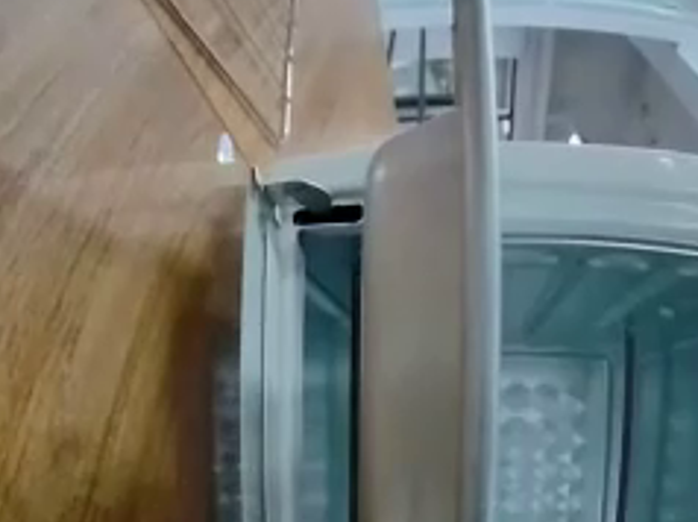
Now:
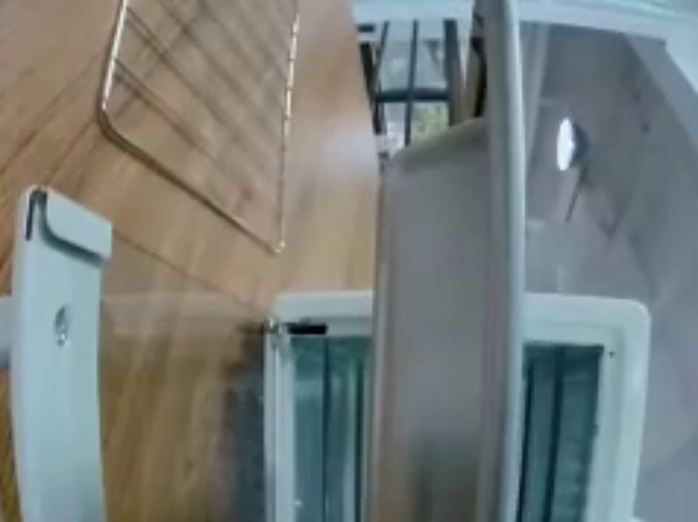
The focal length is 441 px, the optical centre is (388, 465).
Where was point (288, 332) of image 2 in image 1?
[293, 216]
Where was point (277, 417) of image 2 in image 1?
[271, 374]
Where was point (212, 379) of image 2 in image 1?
[141, 288]
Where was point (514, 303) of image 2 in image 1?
moved
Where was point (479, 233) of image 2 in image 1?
moved
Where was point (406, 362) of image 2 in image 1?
moved
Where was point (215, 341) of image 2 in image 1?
[153, 220]
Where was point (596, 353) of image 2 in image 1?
out of view
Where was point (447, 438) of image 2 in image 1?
moved
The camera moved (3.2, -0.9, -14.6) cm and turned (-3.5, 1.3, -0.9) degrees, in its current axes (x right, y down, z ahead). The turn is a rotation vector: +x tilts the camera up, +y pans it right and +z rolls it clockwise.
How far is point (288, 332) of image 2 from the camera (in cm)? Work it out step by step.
Match in image 1: (293, 216)
Lens distortion: too large to triangulate
Depth by eye ~ 29.6 cm
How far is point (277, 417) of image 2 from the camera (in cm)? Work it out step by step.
Match in image 1: (271, 374)
Lens distortion: small
With the camera's turn undone = (271, 374) rotated by (3.5, -1.3, 0.9) degrees = (260, 343)
Parallax in y = 343 - 417 = -74 px
Pixels from centre = 343 - 465 = -122 px
Depth = (focal length * move down - pixels from centre * move ahead) / parallax = (441 * (-0.9) - (-122) * (-14.6)) / (-74) = (-396.9 - 1781.2) / (-74) = -2178.1 / (-74) = 29.4 cm
